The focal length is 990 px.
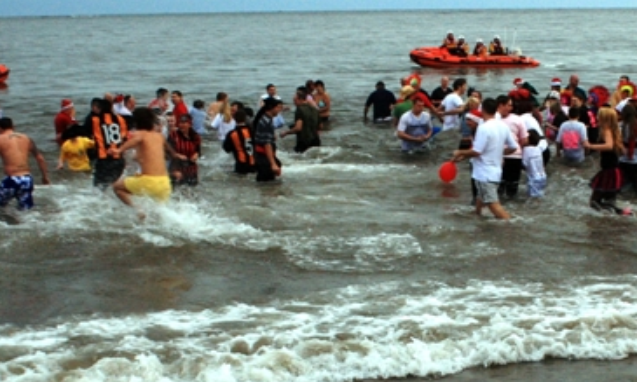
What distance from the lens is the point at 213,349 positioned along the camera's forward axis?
6884 millimetres

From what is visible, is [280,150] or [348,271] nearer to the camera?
[348,271]

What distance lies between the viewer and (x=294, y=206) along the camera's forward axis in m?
12.7

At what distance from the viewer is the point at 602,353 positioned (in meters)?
6.81

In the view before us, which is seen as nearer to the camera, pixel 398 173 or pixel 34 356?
pixel 34 356

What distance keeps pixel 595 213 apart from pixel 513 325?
15.8 feet

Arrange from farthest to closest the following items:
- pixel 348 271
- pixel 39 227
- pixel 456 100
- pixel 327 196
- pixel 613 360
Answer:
pixel 456 100
pixel 327 196
pixel 39 227
pixel 348 271
pixel 613 360

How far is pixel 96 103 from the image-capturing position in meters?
12.7

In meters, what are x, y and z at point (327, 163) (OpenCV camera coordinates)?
(0.15, -0.48, 17.03)

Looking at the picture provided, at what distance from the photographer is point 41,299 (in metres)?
8.44

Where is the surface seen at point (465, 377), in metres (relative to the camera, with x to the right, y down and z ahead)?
(0.97, 1.23, 6.45)

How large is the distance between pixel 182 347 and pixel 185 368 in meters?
0.50

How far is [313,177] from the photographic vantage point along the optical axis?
15298mm

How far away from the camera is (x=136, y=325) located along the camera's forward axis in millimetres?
7565

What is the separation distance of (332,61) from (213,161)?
3801cm

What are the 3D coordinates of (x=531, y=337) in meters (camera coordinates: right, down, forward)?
(1.52, 1.05, 6.98)

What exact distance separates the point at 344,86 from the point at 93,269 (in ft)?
92.7

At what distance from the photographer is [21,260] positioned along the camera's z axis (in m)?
9.79

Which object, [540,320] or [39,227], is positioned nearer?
[540,320]

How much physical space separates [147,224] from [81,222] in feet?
2.70

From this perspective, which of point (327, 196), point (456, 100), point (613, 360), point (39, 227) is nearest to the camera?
point (613, 360)

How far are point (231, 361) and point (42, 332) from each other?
1690 mm

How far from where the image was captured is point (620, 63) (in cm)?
4999
